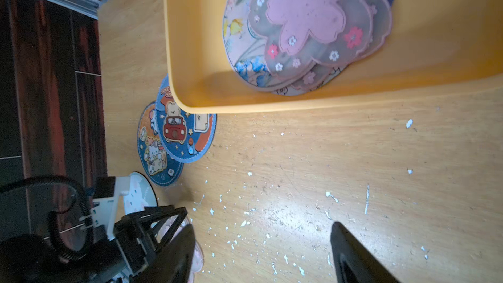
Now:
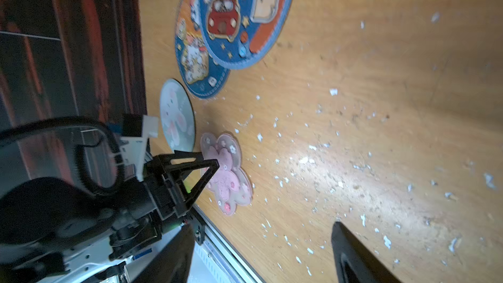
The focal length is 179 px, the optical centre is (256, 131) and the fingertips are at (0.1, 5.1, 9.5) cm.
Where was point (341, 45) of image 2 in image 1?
[247, 146]
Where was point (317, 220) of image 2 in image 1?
[261, 269]
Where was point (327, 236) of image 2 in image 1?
[270, 281]
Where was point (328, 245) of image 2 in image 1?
out of view
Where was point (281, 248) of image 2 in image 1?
out of view
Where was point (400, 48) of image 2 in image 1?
[273, 148]
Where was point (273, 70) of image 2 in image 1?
[213, 162]
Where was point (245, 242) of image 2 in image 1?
out of view
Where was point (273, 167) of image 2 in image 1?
[224, 234]
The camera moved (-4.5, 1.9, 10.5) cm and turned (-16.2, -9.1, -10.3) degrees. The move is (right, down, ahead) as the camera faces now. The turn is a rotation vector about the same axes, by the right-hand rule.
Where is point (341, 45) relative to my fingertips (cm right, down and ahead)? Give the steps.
Same point in image 1: (247, 146)
Lens distortion: small
With the camera's turn undone = (247, 146) rotated by (16.2, 9.1, 10.3) degrees = (278, 96)
Shift in x = 278 - 341 = -63 px
Pixels from centre = 278 - 256 = 22 px
Depth = (focal length * move right - pixels from centre * move ahead) / shift = (179 * (-4.5) - 22 * 10.5) / (-63) = (-805.5 - 231) / (-63) = -1036.5 / (-63) = 16.5 cm
Right of the camera ~ 7.8 cm
Down from the camera ~ -7.4 cm
Offset = (right, down, depth) - fingertips = (7.8, -7.4, 16.5) - (0.1, 5.1, 9.5) = (7.7, -12.5, 7.0) cm
Would closing now pinch that exact spot? no
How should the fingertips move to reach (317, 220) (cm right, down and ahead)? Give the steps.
Same point in image 1: (261, 269)
Lens distortion: small
With the camera's turn undone = (261, 269) rotated by (16.2, 9.1, 10.3) degrees = (270, 203)
Shift in x = 270 - 317 = -47 px
Pixels from centre = 270 - 256 = 14 px
Depth = (focal length * move right - pixels from centre * move ahead) / shift = (179 * (-4.5) - 14 * 10.5) / (-47) = (-805.5 - 147) / (-47) = -952.5 / (-47) = 20.3 cm
Right of the camera ~ 6.9 cm
Down from the camera ~ 9.4 cm
Offset = (right, down, depth) - fingertips = (6.9, 9.4, 20.3) - (0.1, 5.1, 9.5) = (6.8, 4.3, 10.8) cm
Would closing now pinch that exact spot? no
